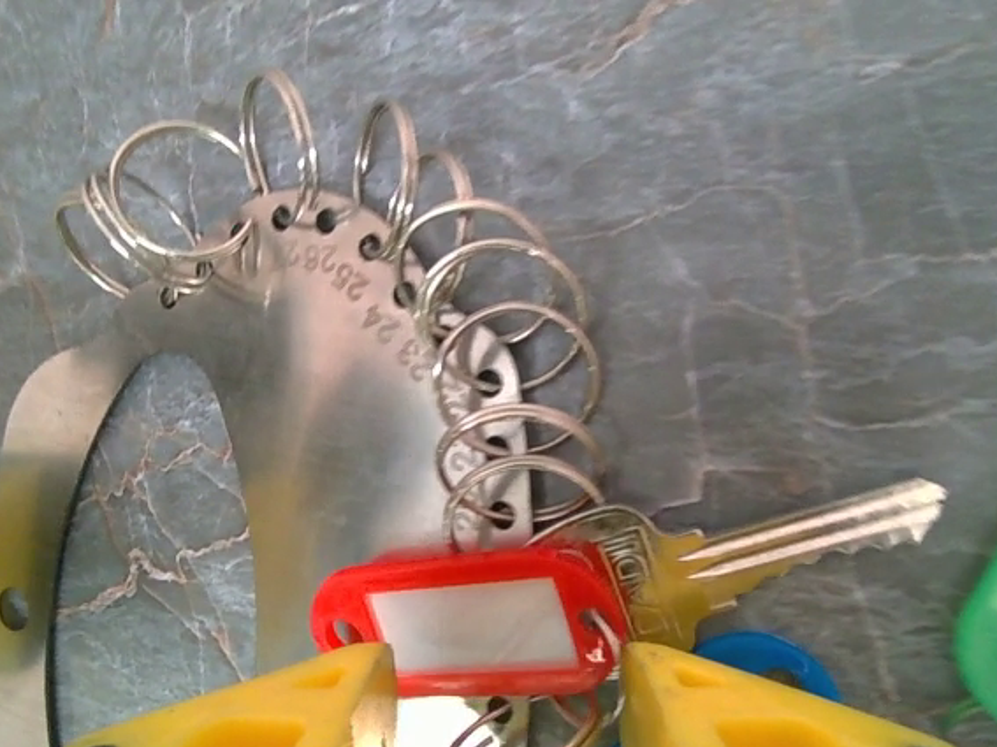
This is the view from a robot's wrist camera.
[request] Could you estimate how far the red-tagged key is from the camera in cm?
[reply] Depth: 9.5 cm.
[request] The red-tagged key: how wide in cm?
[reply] About 2.1 cm, judging by the image.
